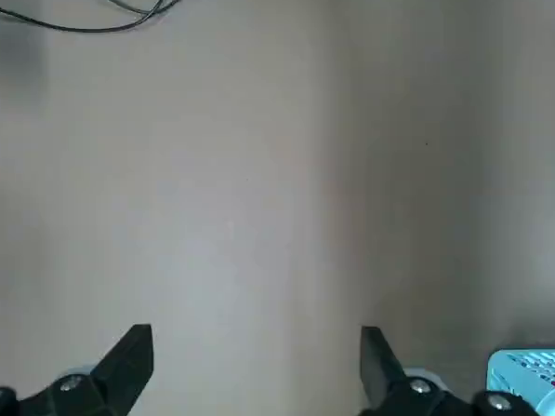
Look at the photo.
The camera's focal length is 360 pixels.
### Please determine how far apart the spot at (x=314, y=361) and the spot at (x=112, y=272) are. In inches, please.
14.9 inches

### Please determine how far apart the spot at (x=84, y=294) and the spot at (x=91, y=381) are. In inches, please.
23.3 inches

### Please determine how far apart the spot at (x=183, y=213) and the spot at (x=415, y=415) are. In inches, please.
21.7 inches

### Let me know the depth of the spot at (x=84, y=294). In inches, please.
24.1 inches

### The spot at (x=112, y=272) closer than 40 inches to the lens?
Yep

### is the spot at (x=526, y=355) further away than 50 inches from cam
Nope

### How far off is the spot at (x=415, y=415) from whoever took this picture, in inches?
3.3 inches

